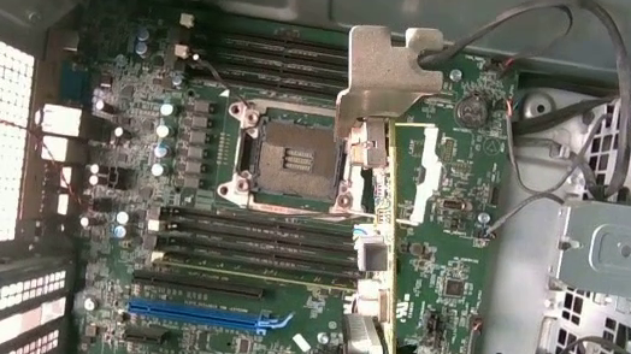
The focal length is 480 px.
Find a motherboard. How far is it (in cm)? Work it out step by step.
Location: (239, 229)
Edges: (78, 222), (487, 273)
Span in pixels = √((487 - 78)² + (273 - 222)²) = 412 px
Physical span ≈ 28.1 cm
Depth = focal length · physical span / span in pixels = 480 · 28.1 / 412 = 32.7 cm
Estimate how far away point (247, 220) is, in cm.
32.7
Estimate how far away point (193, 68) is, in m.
0.322
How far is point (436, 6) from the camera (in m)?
0.267
